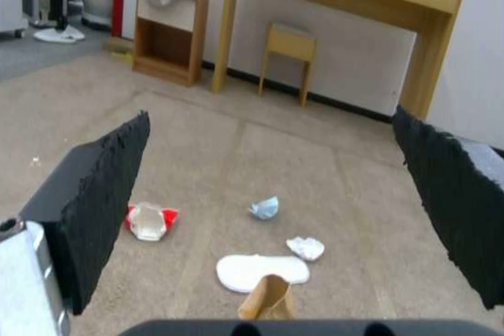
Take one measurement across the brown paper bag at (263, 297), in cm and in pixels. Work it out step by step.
Physical span ≈ 10.7 cm
Edges: (247, 297), (292, 297)
Apparent span = 292 − 247 = 45 px
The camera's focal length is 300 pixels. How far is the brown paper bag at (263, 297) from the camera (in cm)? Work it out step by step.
Depth = focal length × physical span / apparent span = 300 × 10.7 / 45 = 71.3 cm
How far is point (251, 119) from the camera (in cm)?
181.5
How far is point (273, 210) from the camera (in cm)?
103.7
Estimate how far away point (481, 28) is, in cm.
219.8
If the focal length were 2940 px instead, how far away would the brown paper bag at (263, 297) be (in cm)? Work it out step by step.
Depth = focal length × physical span / apparent span = 2940 × 10.7 / 45 = 699.1 cm
